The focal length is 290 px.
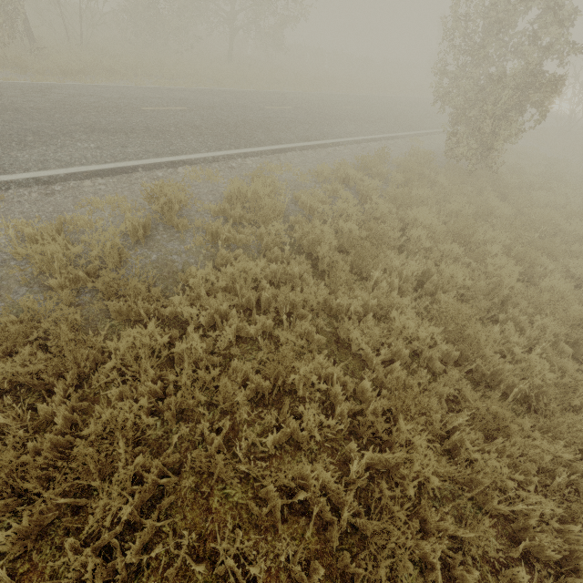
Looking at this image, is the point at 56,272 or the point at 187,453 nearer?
the point at 187,453

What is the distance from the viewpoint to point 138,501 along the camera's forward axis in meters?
2.46

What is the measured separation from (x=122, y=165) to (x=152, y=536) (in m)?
6.79

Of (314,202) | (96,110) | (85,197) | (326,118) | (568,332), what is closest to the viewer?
(568,332)

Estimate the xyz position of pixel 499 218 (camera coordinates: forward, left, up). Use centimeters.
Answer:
(809, -577, 203)

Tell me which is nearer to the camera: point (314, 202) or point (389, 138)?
point (314, 202)

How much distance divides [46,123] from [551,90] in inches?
518

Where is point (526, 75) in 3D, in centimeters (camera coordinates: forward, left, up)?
(823, -665, 611)

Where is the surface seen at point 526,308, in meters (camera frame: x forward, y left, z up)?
(4.94, -3.98, -0.29)

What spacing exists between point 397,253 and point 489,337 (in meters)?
2.36

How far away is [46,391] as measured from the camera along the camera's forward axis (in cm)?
310

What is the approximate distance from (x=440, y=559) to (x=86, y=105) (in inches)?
484

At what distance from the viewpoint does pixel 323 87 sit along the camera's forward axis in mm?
19562

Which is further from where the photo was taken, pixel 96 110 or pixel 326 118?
pixel 326 118

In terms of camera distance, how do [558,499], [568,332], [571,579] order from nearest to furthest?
1. [571,579]
2. [558,499]
3. [568,332]

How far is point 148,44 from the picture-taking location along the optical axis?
19.1 meters

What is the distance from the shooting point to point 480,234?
6.43 meters

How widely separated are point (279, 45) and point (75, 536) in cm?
2749

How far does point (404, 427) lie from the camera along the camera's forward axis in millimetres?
2885

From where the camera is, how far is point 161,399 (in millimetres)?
3238

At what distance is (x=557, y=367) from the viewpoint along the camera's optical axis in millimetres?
4082
